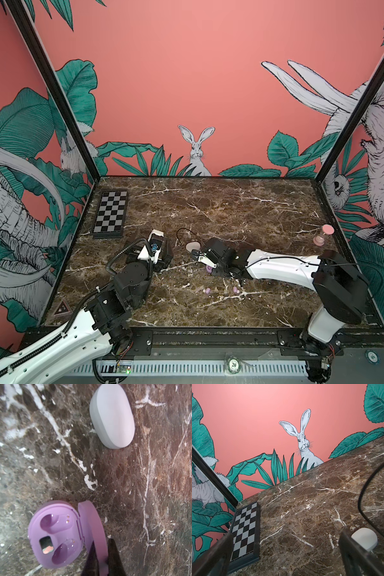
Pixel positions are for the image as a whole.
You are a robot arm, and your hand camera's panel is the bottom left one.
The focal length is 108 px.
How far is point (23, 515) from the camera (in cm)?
10.3
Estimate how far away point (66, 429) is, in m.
0.111
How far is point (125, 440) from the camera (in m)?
0.120
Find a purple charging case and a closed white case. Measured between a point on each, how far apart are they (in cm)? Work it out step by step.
Purple charging case: at (57, 533), depth ≈ 9.1 cm
Closed white case: at (112, 415), depth ≈ 10.7 cm
Offset across the image ≈ 11.3 cm
Depth offset = 10.7 - 9.1 = 1.6 cm
Distance = √(offset across the image² + depth offset²) = √(11.3² + 1.6²) = 11.4 cm
